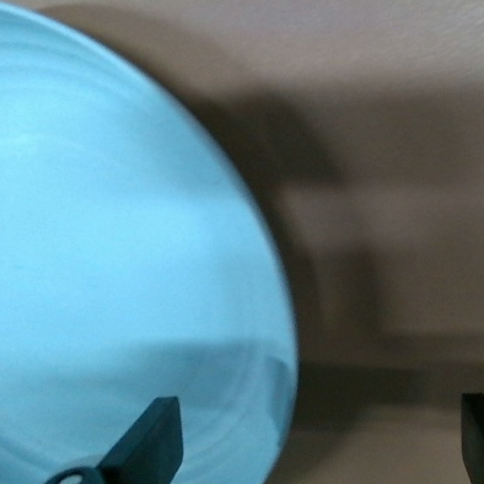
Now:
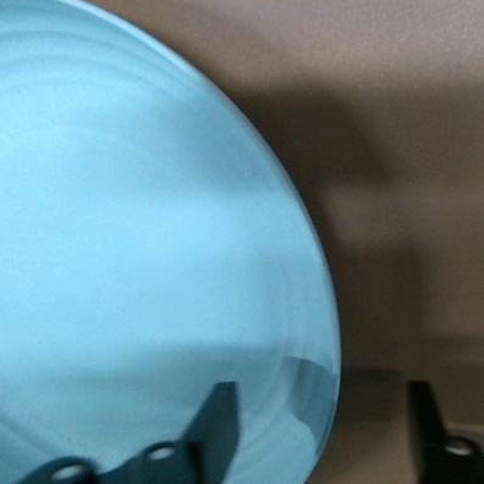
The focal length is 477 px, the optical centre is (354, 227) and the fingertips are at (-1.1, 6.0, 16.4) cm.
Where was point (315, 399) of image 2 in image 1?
[277, 397]
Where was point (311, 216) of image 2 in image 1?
[269, 224]
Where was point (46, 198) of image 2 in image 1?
[14, 204]
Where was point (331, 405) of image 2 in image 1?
[290, 403]
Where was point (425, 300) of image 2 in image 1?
[385, 299]
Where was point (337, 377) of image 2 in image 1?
[296, 377]
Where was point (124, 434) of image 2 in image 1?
[94, 435]
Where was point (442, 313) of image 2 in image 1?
[404, 312]
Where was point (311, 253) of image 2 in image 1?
[269, 259]
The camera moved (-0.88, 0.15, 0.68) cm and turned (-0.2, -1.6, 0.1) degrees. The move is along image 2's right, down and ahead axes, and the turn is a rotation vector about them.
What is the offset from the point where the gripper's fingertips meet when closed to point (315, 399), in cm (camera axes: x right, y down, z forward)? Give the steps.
Match in image 1: (277, 397)
Lens distortion: small
Corrected for the turn = (277, 397) rotated by (0.2, 1.6, -0.1) degrees = (291, 395)
Parallax in x = 291 - 315 = -24 px
Pixels from centre = 291 - 354 = -63 px
Depth = (focal length × move right - pixels from centre × move ahead) / parallax = (477 × (-0.88) - (-63) × 0.68) / (-24) = (-419.76 - (-42.84)) / (-24) = -376.92 / (-24) = 15.7 cm
Right of the camera = (x - centre x) × depth / focal length = (315 - 354) × 15.7 / 477 = -1.3 cm
Down from the camera = (y - centre y) × depth / focal length = (399 - 227) × 15.7 / 477 = 5.7 cm
From the fingertips = (right, down, depth) - fingertips = (-1.3, 5.7, 15.7) - (-1.1, 6.0, 16.4) = (-0.2, -0.3, -0.7) cm
Between the fingers? yes
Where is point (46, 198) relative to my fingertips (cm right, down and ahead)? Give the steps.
Match in image 1: (14, 204)
Lens distortion: small
Corrected for the turn = (14, 204) rotated by (0.2, 1.6, -0.1) degrees = (34, 203)
Parallax in x = 34 - 46 = -12 px
Pixels from centre = 34 - 354 = -320 px
Depth = (focal length × move right - pixels from centre × move ahead) / parallax = (477 × (-0.88) - (-320) × 0.68) / (-12) = (-419.76 - (-217.6)) / (-12) = -202.16 / (-12) = 16.8 cm
Right of the camera ≈ -11.0 cm
Down from the camera ≈ -1.1 cm
From the fingertips = (right, down, depth) - fingertips = (-11.0, -1.1, 16.8) - (-1.1, 6.0, 16.4) = (-9.9, -7.1, 0.4) cm
Between the fingers? no
